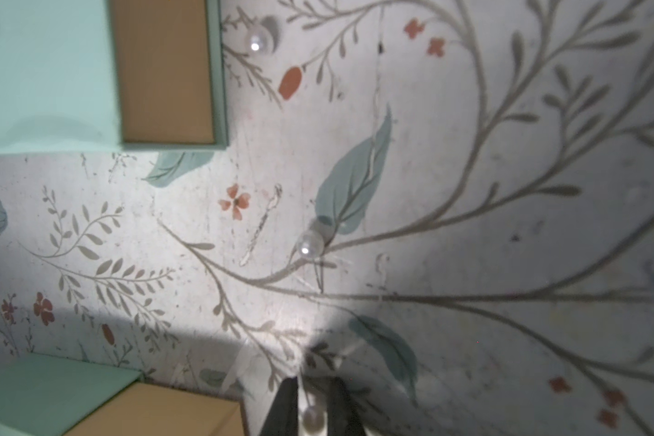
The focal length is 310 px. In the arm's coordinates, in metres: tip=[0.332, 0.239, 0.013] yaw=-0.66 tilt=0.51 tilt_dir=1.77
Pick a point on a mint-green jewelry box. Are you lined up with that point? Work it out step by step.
Mint-green jewelry box: pixel (5, 415)
Going straight down, the gripper lands at: (321, 389)
Error right in the image ≈ -0.112 m
Error up in the image ≈ -0.021 m
Image right, in the arm's axes = (cos(yaw), sin(yaw)) = (cos(-0.66), sin(-0.66)) = (0.790, -0.613)
Image up, in the arm's axes = (-sin(yaw), cos(yaw)) = (0.613, 0.790)
Move = error right × image right + error up × image up = -0.112 × (0.790, -0.613) + (-0.021) × (0.613, 0.790) = (-0.101, 0.052) m
New position = tip + move = (0.332, 0.239) + (-0.101, 0.052) = (0.231, 0.291) m
Distance to move = √((-0.101)² + 0.052²) = 0.114 m
Lined up (within 0.02 m)? 0.114 ≥ 0.02, so no
